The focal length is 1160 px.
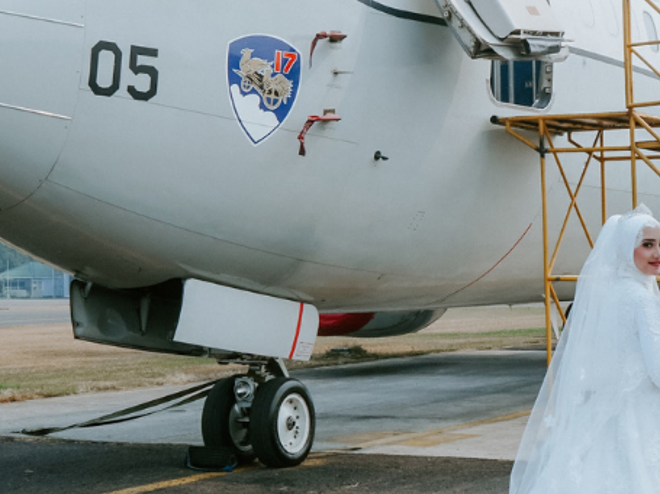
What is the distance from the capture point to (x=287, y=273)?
6.34m

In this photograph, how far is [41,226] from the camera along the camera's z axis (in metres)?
5.58

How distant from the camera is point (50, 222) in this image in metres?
5.55

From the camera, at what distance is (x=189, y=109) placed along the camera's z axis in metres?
5.54

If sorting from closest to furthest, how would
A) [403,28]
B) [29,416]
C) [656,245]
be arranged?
[656,245] < [403,28] < [29,416]

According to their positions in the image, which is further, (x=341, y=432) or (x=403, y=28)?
(x=341, y=432)

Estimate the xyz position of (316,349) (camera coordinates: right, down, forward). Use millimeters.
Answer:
(-207, 1709, 19401)

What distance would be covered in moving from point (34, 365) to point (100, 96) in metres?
12.7

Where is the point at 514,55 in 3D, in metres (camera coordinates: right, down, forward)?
(1.01, -1.06, 6.34)

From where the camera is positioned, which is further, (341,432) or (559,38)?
(341,432)

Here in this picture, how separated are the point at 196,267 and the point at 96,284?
94 cm

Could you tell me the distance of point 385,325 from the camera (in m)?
12.1

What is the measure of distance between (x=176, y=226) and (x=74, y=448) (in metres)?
3.20

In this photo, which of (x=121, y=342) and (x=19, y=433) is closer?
(x=121, y=342)

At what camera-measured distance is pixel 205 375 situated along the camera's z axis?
551 inches

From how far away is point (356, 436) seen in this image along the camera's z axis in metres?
8.45

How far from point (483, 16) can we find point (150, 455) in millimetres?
3676

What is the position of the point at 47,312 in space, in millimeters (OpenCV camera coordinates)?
(-11135, 2592, 47720)

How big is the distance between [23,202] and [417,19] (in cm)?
236

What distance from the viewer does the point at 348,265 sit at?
6.50 m

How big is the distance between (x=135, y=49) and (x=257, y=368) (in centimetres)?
228

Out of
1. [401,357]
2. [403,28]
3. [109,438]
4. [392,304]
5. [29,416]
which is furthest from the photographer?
[401,357]

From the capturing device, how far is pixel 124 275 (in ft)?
20.2
